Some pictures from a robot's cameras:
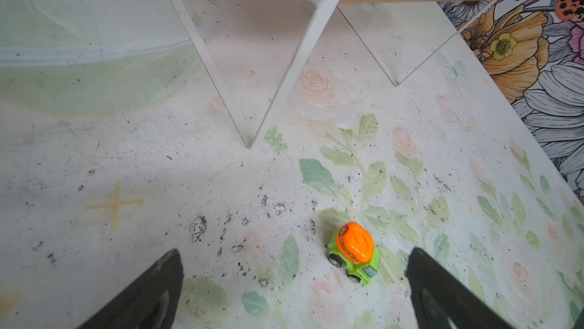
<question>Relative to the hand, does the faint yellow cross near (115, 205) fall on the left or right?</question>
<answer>left</answer>
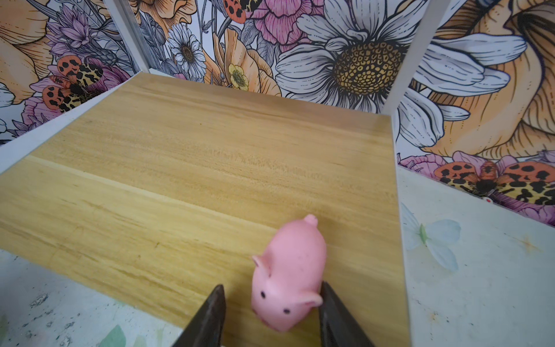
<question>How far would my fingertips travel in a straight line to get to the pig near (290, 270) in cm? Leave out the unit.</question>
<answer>2.0</answer>
